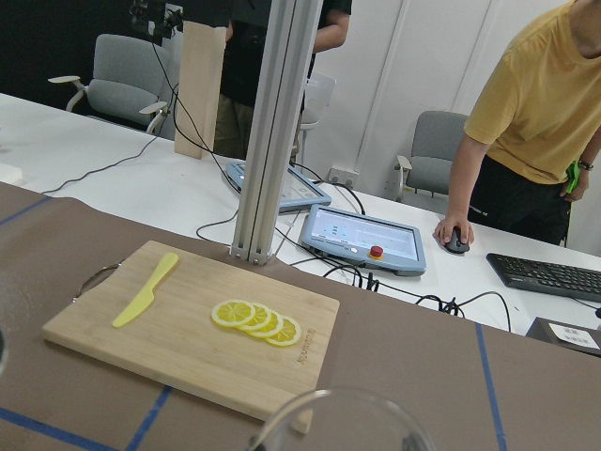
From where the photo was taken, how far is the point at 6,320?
1.754 feet

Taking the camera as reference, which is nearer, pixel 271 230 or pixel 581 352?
pixel 271 230

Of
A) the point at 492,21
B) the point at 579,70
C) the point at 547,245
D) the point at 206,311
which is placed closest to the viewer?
the point at 206,311

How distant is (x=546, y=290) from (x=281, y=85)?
86.0 cm

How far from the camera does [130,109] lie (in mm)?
2347

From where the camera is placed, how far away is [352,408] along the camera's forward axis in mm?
328

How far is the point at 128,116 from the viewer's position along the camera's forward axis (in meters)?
2.37

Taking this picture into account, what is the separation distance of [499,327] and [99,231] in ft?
2.62

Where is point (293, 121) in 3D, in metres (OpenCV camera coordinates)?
(-0.012, -0.148, 0.626)

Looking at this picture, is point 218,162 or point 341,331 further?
point 218,162

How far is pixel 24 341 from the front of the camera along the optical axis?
51.3cm

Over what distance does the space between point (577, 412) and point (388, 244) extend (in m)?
0.55

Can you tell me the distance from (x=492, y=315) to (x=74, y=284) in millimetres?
811

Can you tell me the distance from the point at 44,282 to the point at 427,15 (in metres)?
2.24

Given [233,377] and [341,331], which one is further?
[341,331]

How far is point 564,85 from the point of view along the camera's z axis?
4.114ft

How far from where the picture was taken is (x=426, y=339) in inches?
26.22

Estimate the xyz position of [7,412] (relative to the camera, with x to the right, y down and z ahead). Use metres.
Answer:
(-0.296, 0.190, 0.433)

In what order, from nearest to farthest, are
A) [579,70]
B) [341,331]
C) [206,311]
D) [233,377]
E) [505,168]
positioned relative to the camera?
[233,377] → [206,311] → [341,331] → [579,70] → [505,168]

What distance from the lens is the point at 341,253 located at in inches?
38.91

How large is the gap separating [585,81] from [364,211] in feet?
2.44

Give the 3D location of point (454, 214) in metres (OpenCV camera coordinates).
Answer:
(0.443, -0.027, 1.263)

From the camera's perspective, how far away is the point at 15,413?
0.43 meters
